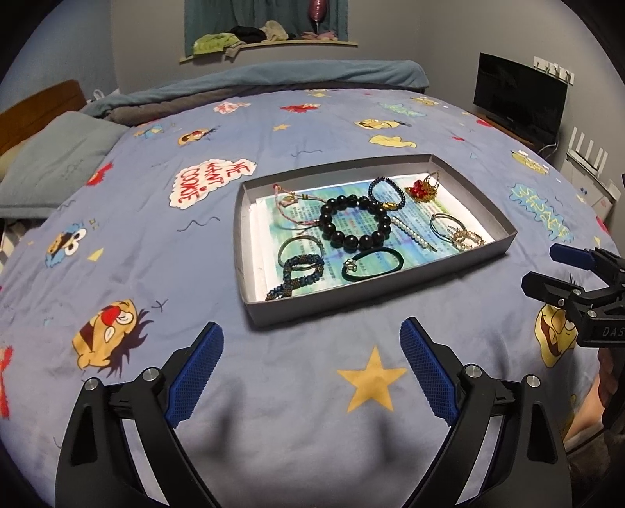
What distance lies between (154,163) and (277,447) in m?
0.583

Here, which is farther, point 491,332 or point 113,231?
point 113,231

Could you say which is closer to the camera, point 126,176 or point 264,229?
point 264,229

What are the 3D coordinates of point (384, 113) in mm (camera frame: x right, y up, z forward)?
(221, 445, 619)

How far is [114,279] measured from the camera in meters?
0.223

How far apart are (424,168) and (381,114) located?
392 mm

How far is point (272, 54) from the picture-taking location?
5.082 feet

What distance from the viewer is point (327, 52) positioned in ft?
5.353

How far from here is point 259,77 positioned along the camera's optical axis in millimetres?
862

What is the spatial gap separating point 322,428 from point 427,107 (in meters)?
1.005

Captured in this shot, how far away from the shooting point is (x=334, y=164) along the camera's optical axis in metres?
0.308

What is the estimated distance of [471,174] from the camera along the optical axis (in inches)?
13.78

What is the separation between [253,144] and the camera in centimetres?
45.9

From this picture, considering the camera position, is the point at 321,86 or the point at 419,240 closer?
the point at 419,240

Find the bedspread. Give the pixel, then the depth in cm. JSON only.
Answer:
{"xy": [156, 219], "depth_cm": 29.6}

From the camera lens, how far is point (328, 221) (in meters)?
0.260

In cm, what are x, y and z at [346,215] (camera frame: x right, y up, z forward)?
(4.0, 5.0, 28.1)

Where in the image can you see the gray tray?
[242, 250]

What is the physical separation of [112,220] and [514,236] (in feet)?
1.881

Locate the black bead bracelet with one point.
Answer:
[354,228]
